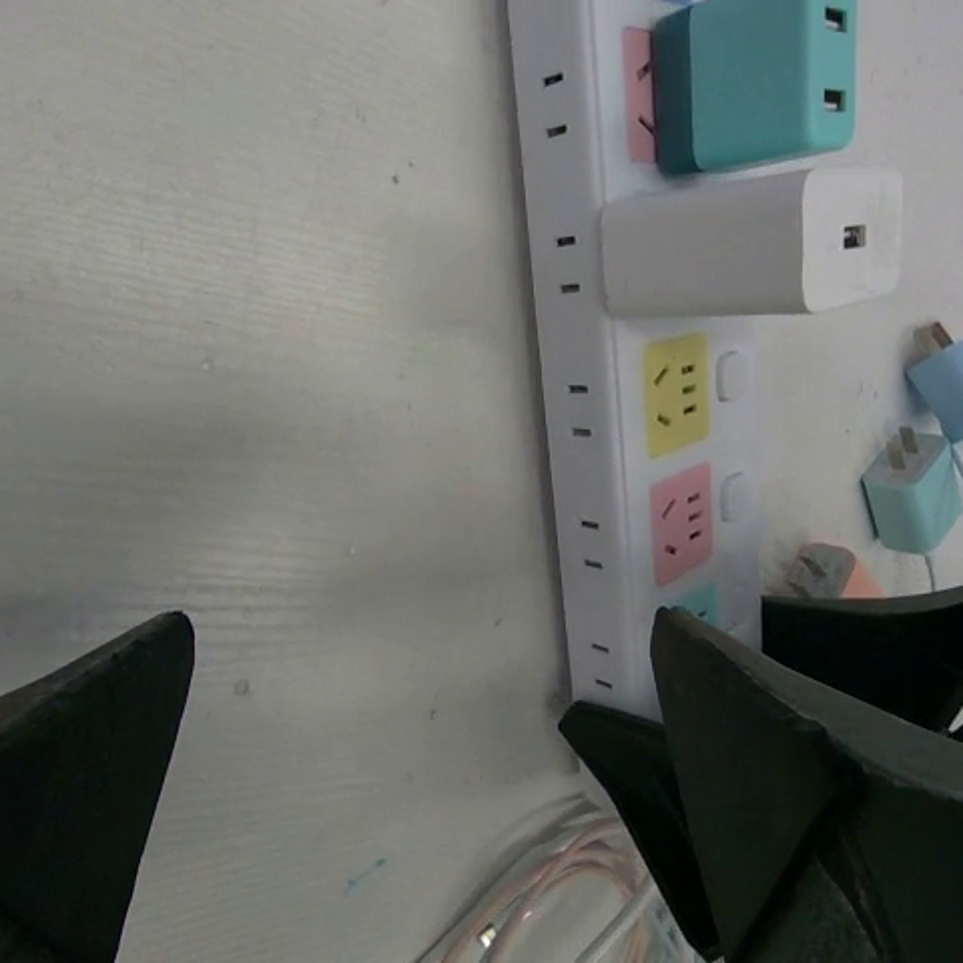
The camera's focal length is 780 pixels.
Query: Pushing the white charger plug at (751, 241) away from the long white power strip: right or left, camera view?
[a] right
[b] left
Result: a
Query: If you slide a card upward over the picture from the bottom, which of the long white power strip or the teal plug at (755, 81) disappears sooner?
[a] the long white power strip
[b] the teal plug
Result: a
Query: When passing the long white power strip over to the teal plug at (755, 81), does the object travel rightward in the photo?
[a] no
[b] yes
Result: b
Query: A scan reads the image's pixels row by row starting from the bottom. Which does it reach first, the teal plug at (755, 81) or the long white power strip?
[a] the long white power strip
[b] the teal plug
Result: a
